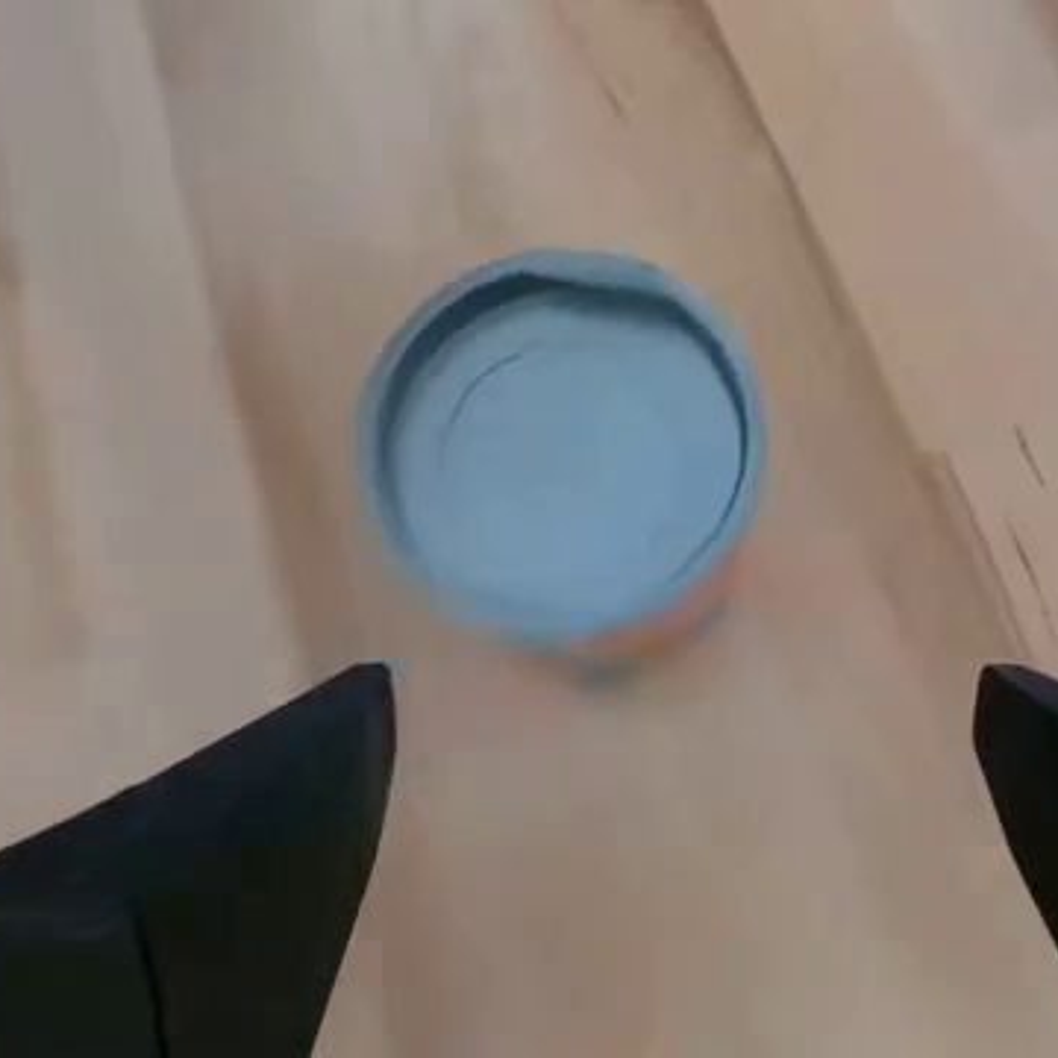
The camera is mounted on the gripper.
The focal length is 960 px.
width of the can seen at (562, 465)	6 cm
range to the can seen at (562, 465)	15 cm
